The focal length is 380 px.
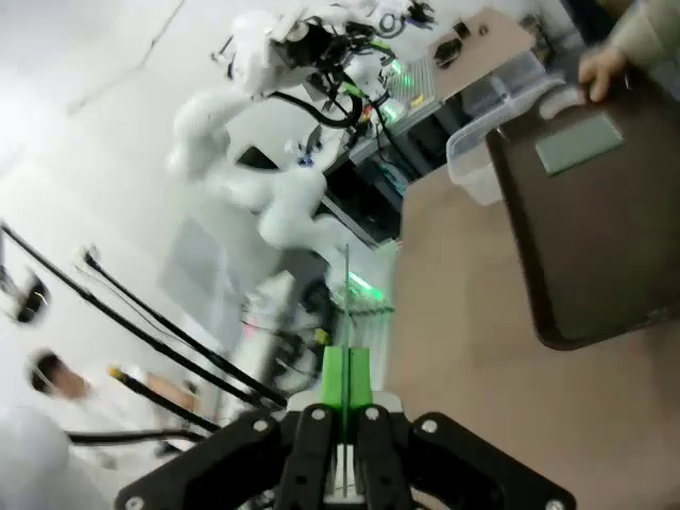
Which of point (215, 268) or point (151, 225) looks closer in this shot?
point (215, 268)

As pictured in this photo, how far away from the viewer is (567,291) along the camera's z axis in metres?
0.336

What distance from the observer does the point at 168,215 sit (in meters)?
2.724

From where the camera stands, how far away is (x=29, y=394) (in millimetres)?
1415

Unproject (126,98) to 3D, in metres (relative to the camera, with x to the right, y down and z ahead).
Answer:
(-1.867, -1.462, 2.744)

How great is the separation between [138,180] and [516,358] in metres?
2.884

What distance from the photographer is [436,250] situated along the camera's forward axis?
80.4cm

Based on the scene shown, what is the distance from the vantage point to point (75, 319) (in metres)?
1.822

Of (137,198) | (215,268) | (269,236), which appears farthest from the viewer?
(137,198)

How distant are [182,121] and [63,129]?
7.345 ft

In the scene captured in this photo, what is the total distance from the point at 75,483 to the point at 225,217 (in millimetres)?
2427

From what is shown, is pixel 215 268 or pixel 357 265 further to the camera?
pixel 215 268

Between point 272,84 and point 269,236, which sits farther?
point 269,236

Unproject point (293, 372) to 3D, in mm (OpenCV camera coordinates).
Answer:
(-141, 329, 1126)

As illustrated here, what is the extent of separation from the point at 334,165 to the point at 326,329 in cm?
124.5

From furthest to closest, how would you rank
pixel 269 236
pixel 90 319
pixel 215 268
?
1. pixel 90 319
2. pixel 215 268
3. pixel 269 236

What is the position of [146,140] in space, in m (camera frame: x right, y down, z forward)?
(-1.615, -1.035, 2.769)

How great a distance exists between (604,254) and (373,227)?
96.77 inches

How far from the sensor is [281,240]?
968 millimetres

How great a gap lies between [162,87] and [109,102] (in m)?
0.643

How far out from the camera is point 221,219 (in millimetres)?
3164

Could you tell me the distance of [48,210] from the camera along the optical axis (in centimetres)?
195.2

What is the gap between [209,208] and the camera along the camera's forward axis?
3086 mm
